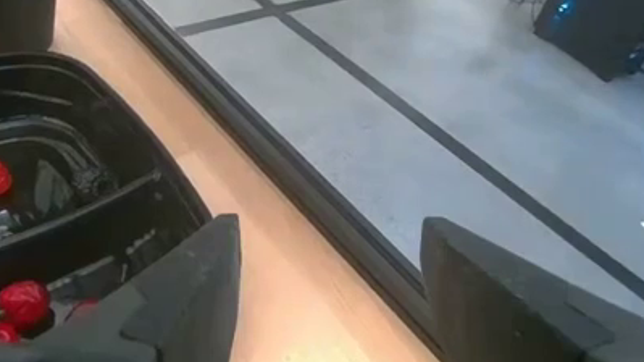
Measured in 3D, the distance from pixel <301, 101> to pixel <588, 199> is 3 ft.
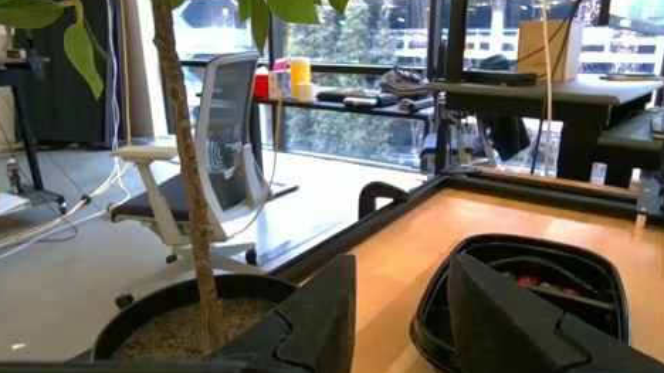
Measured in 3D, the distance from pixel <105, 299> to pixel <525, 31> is 7 ft.
